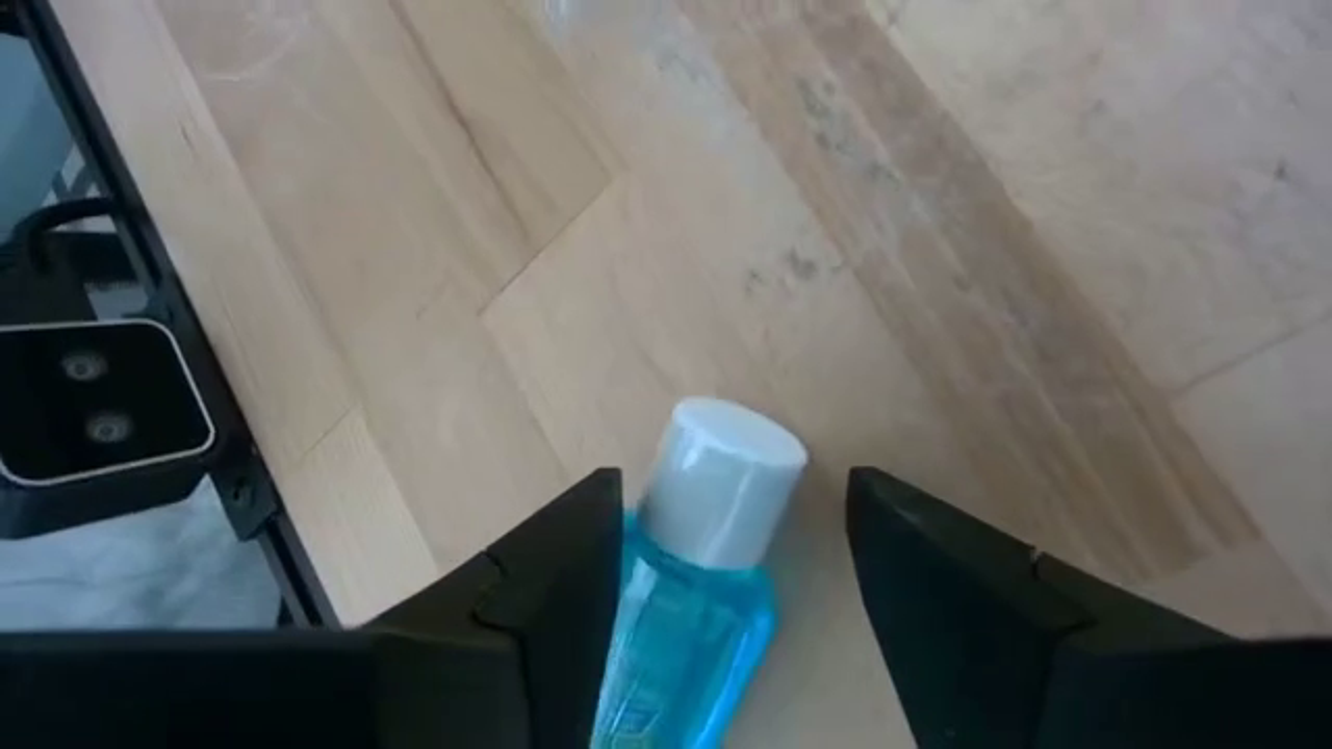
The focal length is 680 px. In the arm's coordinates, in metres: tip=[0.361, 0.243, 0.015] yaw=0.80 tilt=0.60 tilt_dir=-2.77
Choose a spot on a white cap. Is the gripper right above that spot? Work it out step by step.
White cap: at (733, 458)
Where the gripper would land: (734, 491)
Offset right in the picture ≈ 0.004 m
Offset up in the picture ≈ 0.008 m
Picture right, in the arm's axes = (cos(yaw), sin(yaw)) = (cos(0.80), sin(0.80)) = (0.697, 0.717)
Picture up, in the arm's axes = (-sin(yaw), cos(yaw)) = (-0.717, 0.697)
Move = offset right · picture right + offset up · picture up = 0.004 · (0.697, 0.717) + 0.008 · (-0.717, 0.697) = (-0.003, 0.008) m
Target = tip + move = (0.361, 0.243) + (-0.003, 0.008) = (0.358, 0.251) m
Length of the move = √((-0.003)² + 0.008²) = 0.009 m
Lined up (within 0.02 m)? 0.009 < 0.02, so yes
